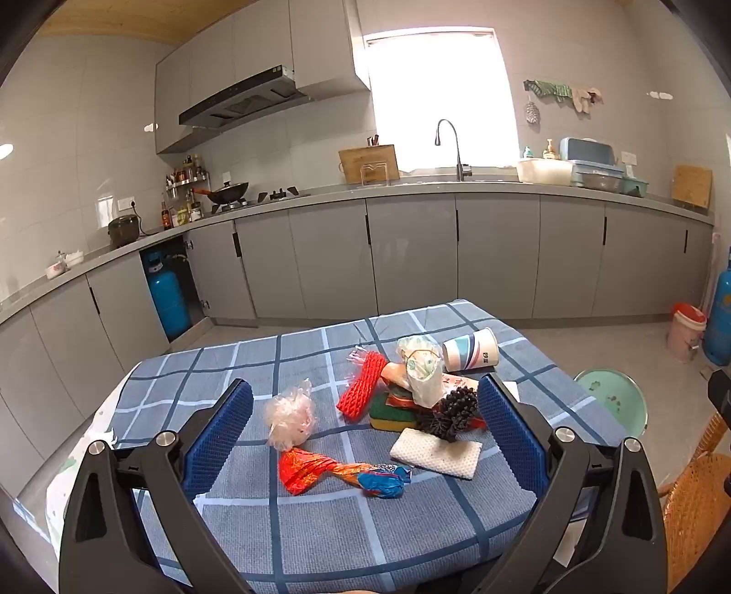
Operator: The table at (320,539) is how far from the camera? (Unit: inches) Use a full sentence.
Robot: The camera is separated from the table at (320,539) by 8.5 in.
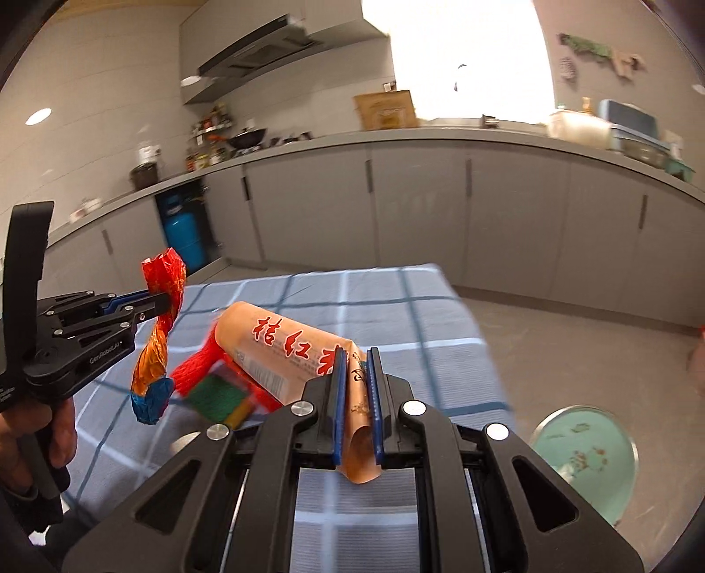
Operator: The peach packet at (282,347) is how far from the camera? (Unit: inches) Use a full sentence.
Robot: The camera is separated from the peach packet at (282,347) by 5.7 in.
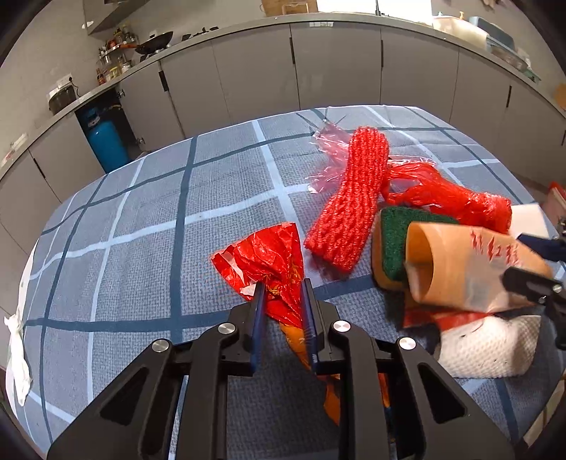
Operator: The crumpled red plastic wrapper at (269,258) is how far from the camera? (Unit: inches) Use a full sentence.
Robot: The camera is separated from the crumpled red plastic wrapper at (269,258) by 4.8 in.
